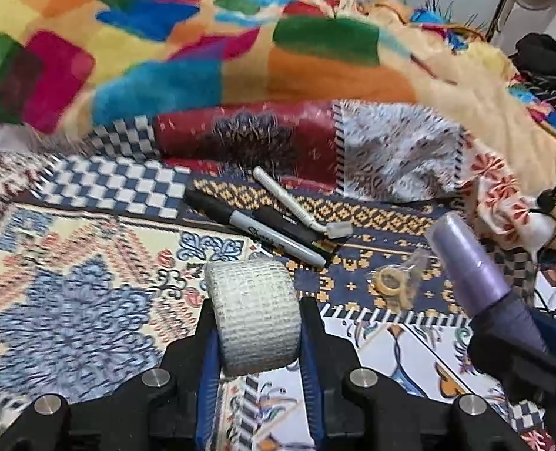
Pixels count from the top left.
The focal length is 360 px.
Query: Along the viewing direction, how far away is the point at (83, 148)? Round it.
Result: 41 cm
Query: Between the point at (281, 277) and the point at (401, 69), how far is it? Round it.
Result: 43 cm
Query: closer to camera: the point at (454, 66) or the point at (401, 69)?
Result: the point at (401, 69)
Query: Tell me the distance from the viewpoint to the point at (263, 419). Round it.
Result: 21 cm
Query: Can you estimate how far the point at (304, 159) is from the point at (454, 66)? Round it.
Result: 39 cm
